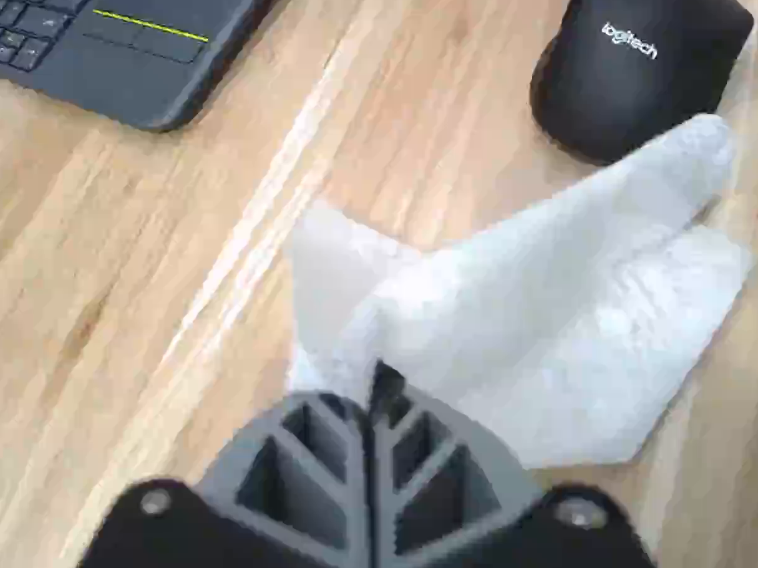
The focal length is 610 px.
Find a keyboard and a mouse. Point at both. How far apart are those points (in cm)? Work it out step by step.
Keyboard: at (114, 3), depth ≈ 29.4 cm
Mouse: at (641, 55), depth ≈ 19.7 cm
Difference in the image plane ≈ 22.4 cm
Depth difference = 29.4 - 19.7 = 9.7 cm
Total distance = √(difference in the image plane² + depth difference²) = √(22.4² + 9.7²) = 24.4 cm
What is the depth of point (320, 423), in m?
0.097
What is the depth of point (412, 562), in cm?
6.6
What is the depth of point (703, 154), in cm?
19.2
